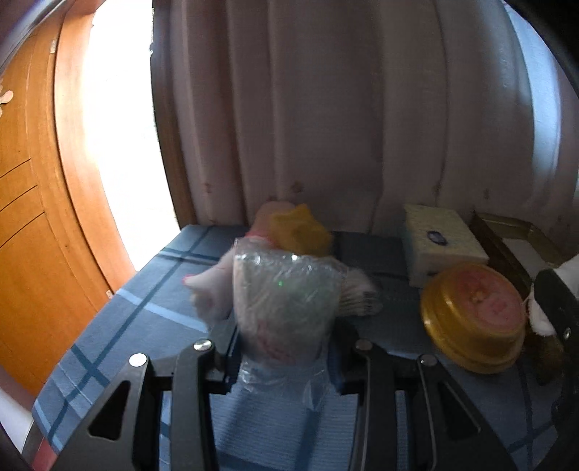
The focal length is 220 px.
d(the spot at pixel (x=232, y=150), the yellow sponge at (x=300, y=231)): 17.1 cm
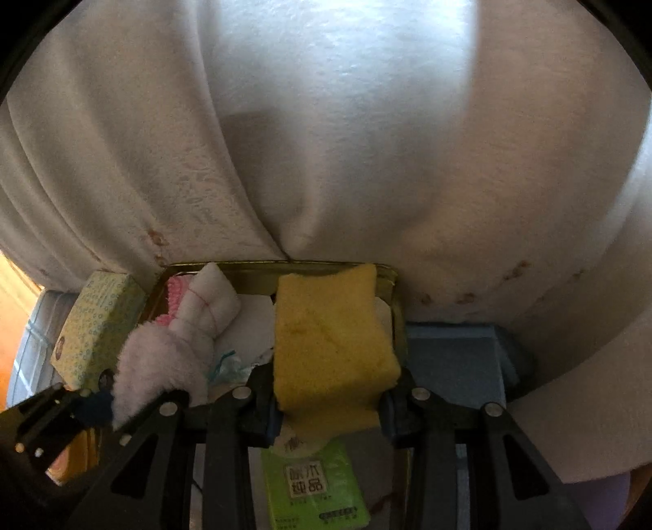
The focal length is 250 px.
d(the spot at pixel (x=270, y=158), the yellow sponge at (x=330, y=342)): 9.3 cm
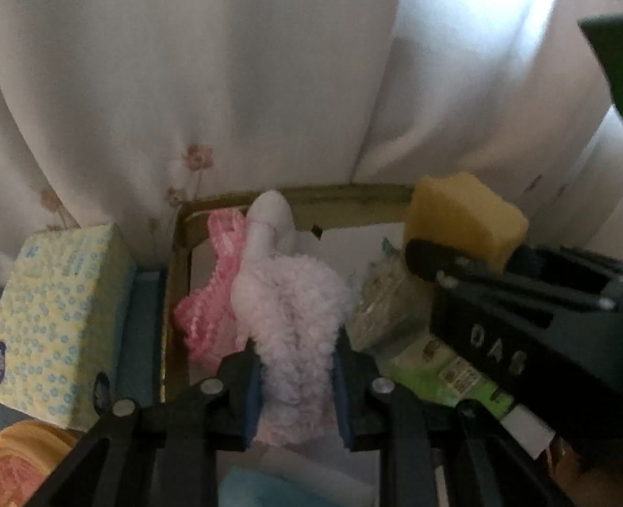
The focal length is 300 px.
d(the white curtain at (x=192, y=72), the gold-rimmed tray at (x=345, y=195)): 11.6 cm
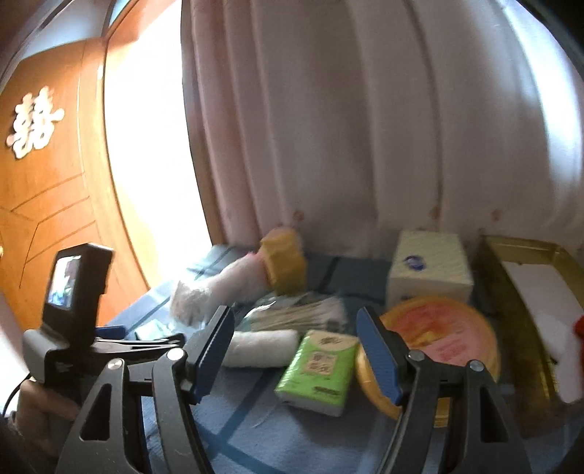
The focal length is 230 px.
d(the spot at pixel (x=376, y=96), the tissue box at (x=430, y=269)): 21.4 cm
